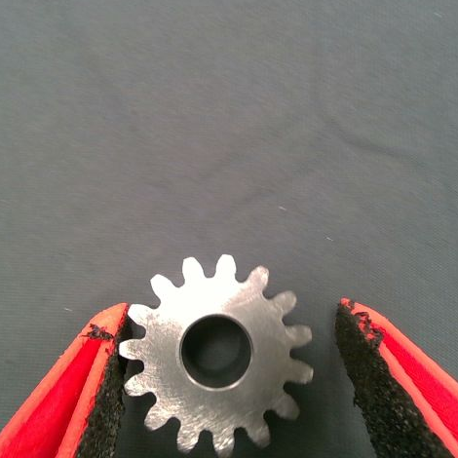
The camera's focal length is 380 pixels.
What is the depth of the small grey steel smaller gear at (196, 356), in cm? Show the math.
Physical size ~ 3.3 cm
Edge pixels: (130, 359), (290, 354)
Apparent size = sqrt((290 - 130)**2 + (359 - 354)**2) = 160 px
Depth = focal length * physical size / apparent size = 380 * 3.3 / 160 = 7.8 cm
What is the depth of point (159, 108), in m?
0.115
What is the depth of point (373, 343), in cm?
7.6
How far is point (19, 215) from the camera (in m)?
0.110
